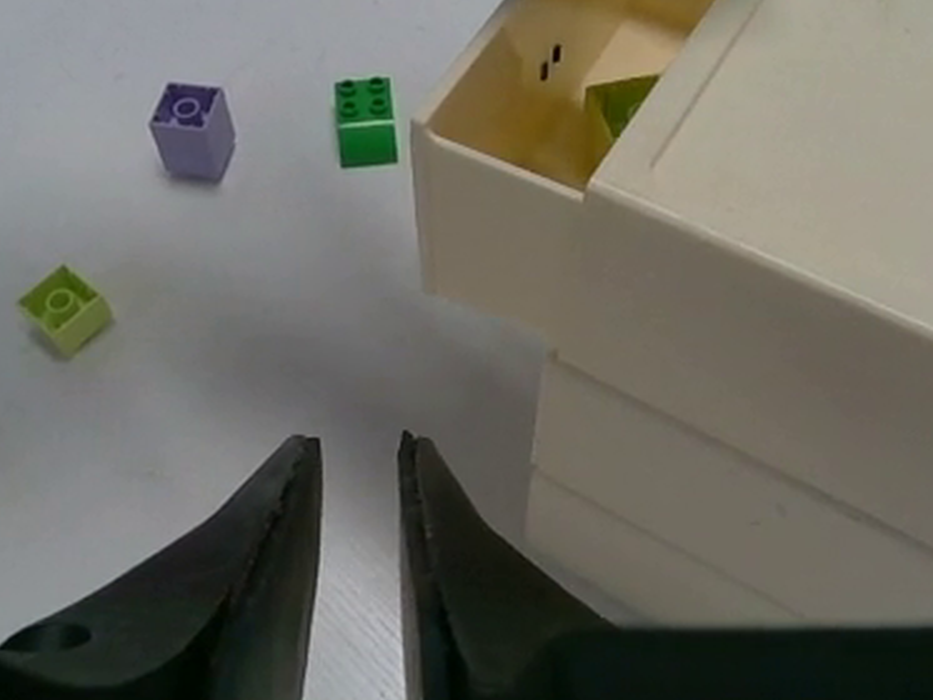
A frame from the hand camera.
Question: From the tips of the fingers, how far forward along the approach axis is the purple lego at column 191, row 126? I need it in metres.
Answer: 0.337 m.

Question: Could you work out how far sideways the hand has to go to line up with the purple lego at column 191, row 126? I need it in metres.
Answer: Left by 0.107 m.

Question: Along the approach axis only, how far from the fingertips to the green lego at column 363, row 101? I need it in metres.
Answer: 0.367 m.

